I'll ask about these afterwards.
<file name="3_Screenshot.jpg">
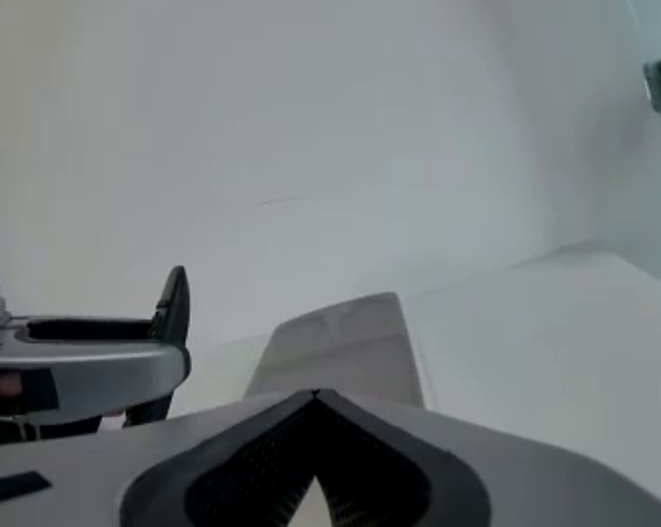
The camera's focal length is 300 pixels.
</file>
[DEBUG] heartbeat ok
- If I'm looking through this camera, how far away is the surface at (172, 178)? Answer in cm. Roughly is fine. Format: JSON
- {"result_cm": 54}
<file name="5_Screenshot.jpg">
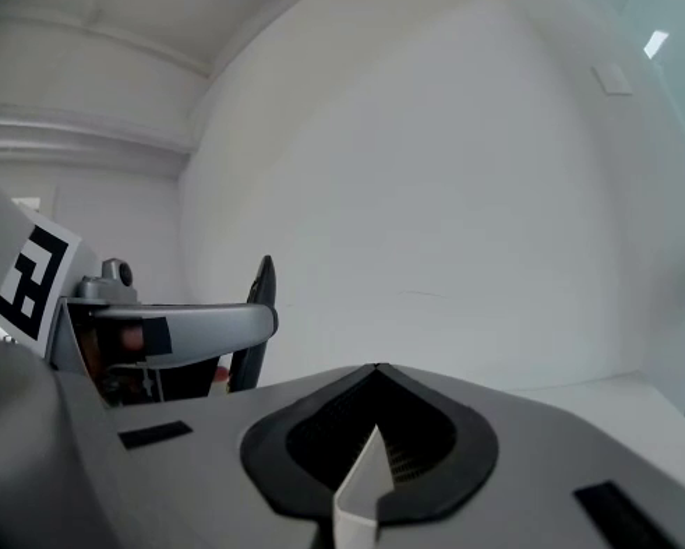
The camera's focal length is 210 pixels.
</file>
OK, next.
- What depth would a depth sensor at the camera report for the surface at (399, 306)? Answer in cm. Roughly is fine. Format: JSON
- {"result_cm": 49}
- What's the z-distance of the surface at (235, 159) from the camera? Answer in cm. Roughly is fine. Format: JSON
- {"result_cm": 85}
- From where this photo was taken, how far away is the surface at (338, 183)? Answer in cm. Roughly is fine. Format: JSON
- {"result_cm": 55}
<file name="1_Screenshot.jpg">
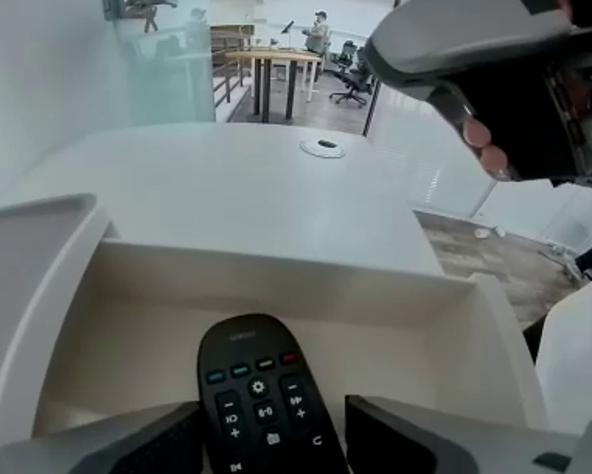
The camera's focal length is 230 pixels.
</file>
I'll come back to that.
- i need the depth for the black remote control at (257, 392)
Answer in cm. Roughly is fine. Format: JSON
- {"result_cm": 9}
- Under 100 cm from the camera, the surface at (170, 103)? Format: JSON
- {"result": true}
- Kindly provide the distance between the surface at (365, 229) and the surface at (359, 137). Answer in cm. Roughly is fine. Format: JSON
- {"result_cm": 27}
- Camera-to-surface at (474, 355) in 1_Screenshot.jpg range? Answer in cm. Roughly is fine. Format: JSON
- {"result_cm": 10}
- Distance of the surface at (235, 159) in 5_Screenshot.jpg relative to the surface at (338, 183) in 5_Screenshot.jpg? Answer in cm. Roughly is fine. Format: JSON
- {"result_cm": 63}
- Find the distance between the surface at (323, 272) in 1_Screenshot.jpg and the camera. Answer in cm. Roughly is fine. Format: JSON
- {"result_cm": 11}
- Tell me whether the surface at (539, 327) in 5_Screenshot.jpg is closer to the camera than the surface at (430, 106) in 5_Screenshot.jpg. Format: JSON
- {"result": true}
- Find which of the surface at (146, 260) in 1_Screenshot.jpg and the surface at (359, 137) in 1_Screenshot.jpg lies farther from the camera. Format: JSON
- {"result": "surface at (359, 137) in 1_Screenshot.jpg"}
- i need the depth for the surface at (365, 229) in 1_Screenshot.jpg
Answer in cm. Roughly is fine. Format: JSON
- {"result_cm": 24}
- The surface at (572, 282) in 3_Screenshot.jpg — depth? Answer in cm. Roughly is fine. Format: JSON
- {"result_cm": 40}
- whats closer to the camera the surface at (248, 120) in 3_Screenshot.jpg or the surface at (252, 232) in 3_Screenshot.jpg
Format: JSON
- {"result": "surface at (248, 120) in 3_Screenshot.jpg"}
